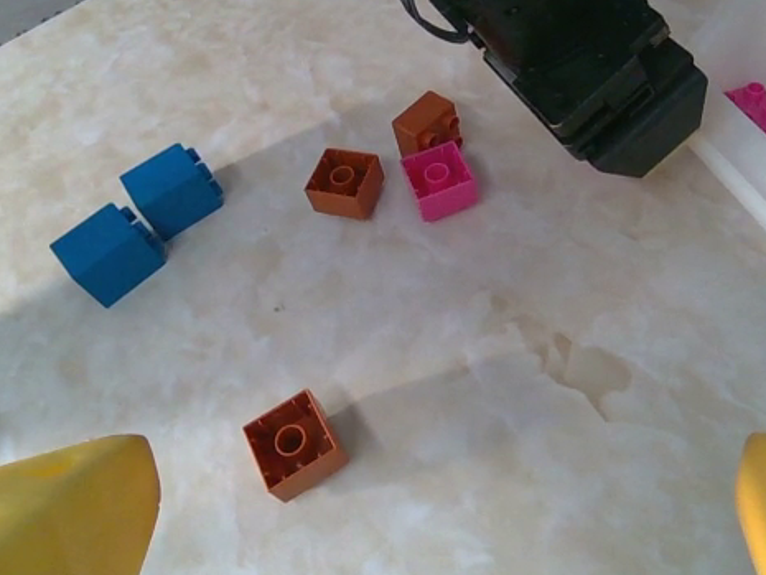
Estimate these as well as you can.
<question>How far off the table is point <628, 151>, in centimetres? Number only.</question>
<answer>5.9</answer>
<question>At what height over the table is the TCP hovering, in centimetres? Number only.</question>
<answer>18.2</answer>
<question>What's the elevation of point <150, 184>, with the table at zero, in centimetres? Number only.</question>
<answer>3.2</answer>
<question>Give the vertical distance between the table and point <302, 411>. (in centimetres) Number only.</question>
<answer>1.7</answer>
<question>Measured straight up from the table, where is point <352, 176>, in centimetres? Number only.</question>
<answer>2.1</answer>
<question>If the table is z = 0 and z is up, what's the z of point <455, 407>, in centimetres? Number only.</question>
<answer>0.0</answer>
